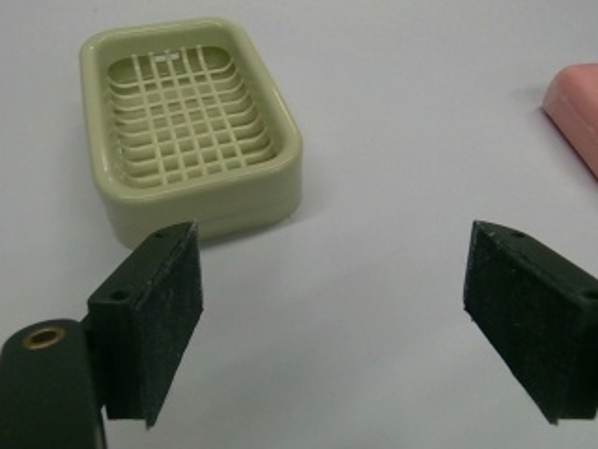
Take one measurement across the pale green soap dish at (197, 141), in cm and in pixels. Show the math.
Actual size: about 8.3 cm
Edge pixels: (88, 141), (290, 118)
Size in the image = sqrt((290 - 88)^2 + (141 - 118)^2) = 203 px
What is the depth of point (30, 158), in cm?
19.7
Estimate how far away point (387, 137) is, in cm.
21.9
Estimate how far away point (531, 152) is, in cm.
21.8
